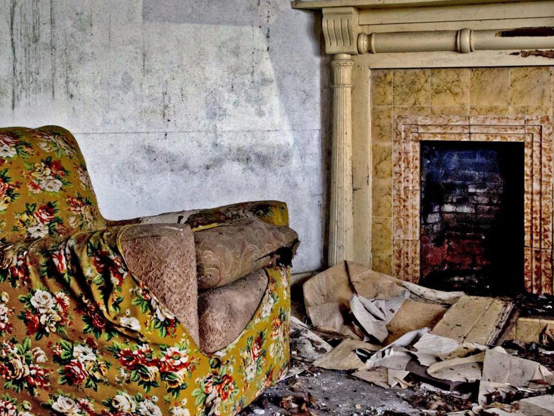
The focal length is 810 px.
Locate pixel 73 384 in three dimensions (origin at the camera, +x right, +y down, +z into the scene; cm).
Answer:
(-60, 52, 234)

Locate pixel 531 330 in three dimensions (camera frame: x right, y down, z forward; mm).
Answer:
(1061, 513, 3483)

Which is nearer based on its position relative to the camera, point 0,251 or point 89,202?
point 0,251

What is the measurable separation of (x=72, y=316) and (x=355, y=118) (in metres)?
2.13

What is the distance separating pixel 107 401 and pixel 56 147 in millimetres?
978

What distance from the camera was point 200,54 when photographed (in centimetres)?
374

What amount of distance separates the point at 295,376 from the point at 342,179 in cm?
127

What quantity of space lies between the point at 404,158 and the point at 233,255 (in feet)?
5.88

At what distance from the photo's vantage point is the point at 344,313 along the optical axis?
3664mm

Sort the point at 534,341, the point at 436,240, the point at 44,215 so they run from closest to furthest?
the point at 44,215
the point at 534,341
the point at 436,240

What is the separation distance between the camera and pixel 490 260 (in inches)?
159

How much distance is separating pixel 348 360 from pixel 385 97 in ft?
4.65

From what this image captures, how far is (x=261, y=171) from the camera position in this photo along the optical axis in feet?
13.1

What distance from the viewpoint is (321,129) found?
162 inches

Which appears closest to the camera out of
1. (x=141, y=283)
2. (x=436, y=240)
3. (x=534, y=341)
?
(x=141, y=283)

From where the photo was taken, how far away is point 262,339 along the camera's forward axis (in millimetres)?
2655

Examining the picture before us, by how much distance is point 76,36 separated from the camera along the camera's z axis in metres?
3.39

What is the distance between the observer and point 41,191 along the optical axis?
8.63ft

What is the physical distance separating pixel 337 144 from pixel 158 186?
0.92 m

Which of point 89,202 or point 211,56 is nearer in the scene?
point 89,202

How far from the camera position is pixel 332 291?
12.6ft

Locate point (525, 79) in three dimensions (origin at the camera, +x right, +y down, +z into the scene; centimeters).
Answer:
(111, -58, 374)

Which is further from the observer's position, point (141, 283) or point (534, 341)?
point (534, 341)
